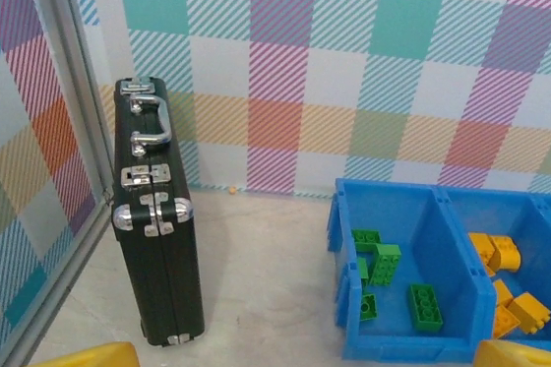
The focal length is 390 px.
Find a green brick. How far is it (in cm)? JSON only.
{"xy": [422, 299], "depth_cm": 51.9}
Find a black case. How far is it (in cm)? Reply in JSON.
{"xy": [152, 213], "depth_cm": 31.8}
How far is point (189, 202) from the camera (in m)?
0.336
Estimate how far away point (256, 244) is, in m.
0.602
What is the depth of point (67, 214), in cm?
61.0
